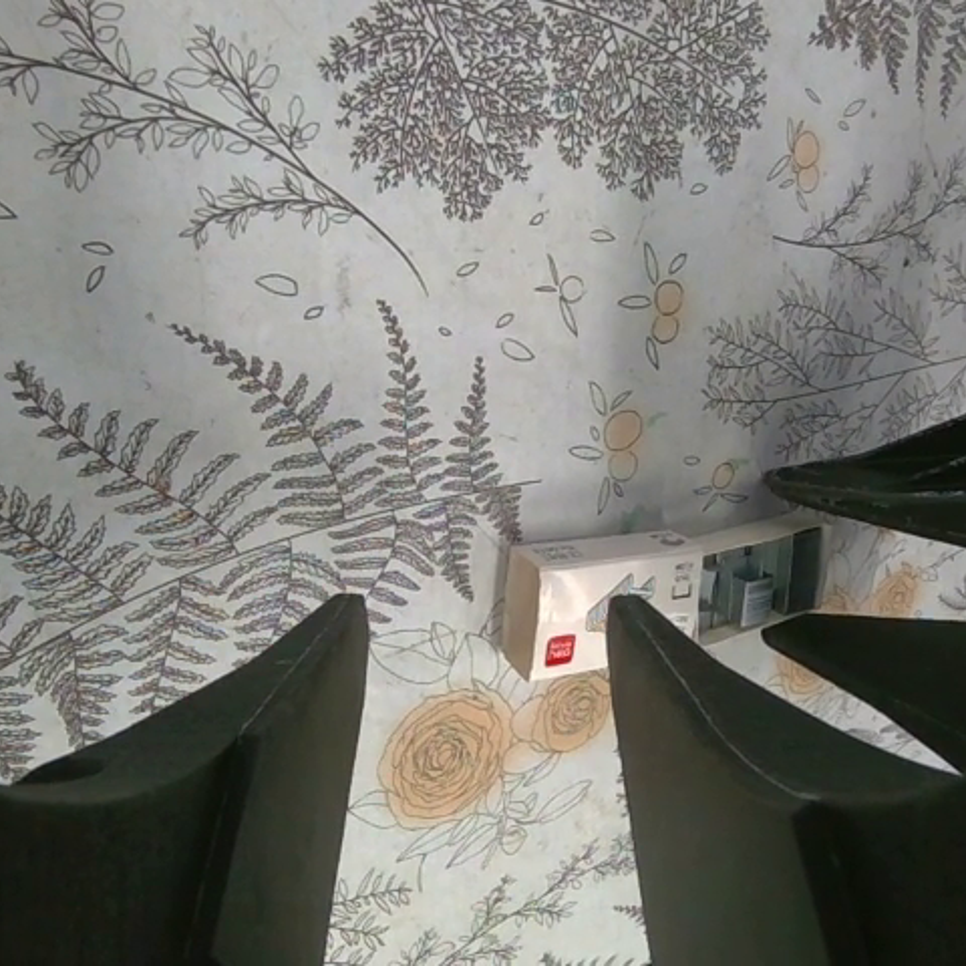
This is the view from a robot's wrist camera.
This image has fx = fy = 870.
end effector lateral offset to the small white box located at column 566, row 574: 2 centimetres to the right
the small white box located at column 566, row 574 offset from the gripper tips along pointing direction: 4 centimetres
